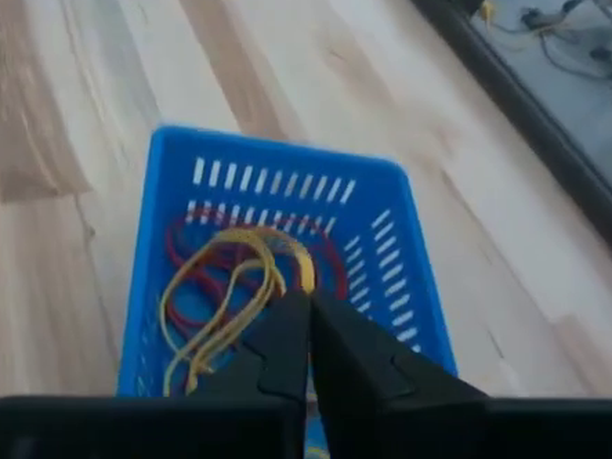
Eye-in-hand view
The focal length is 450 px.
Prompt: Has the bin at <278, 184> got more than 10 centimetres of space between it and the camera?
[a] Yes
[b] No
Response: [a]

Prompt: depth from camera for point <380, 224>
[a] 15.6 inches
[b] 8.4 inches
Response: [b]

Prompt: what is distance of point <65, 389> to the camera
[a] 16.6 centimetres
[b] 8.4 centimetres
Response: [a]

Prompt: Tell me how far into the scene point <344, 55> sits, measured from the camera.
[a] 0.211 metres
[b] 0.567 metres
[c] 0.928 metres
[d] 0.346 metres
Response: [d]

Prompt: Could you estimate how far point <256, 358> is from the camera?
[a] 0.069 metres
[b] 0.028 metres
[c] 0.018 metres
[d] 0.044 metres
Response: [a]

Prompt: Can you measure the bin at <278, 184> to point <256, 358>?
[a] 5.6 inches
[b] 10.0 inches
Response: [a]

